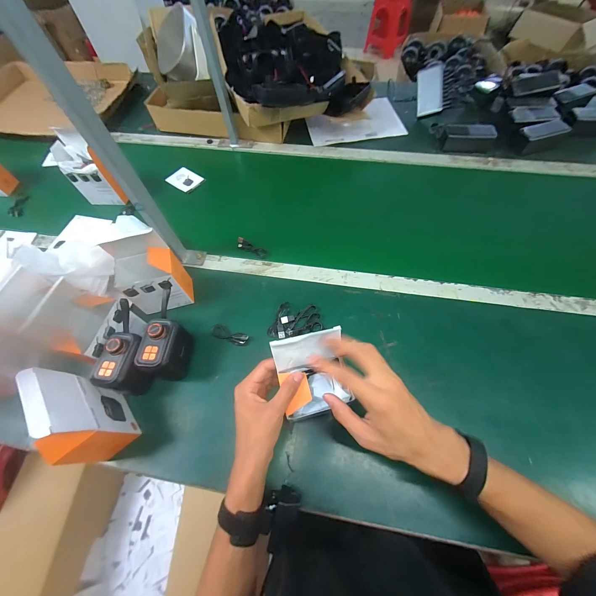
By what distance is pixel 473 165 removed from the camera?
30.52 inches

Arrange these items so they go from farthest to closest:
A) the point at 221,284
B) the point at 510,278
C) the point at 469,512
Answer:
the point at 510,278 > the point at 221,284 > the point at 469,512

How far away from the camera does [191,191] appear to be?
2.447 feet

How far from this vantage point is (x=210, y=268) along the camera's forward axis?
61.1cm

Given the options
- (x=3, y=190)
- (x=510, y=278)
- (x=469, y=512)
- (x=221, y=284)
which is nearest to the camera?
(x=469, y=512)

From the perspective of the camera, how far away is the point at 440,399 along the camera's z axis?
0.482 meters

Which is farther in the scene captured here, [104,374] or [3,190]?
[3,190]

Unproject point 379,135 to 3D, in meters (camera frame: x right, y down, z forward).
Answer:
(0.251, -0.501, 0.831)

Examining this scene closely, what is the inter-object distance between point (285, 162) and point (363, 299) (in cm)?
52.7

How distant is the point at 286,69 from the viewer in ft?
2.308

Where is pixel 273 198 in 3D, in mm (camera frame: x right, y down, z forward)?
(-79, -321, 865)

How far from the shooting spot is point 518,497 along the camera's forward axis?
0.991 feet

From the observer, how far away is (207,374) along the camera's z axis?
0.496 metres

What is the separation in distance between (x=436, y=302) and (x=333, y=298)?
0.687ft

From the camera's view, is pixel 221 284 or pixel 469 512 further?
pixel 221 284

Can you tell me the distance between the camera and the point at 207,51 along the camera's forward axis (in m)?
0.633

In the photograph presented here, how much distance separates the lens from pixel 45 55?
30.3 cm

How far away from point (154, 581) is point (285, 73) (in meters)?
1.533

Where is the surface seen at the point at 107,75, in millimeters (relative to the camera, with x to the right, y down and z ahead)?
(-706, -826, 995)

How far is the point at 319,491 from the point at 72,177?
0.850 m

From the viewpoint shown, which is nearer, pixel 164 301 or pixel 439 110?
pixel 164 301

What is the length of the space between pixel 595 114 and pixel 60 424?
1.491m

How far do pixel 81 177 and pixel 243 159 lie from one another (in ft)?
1.372
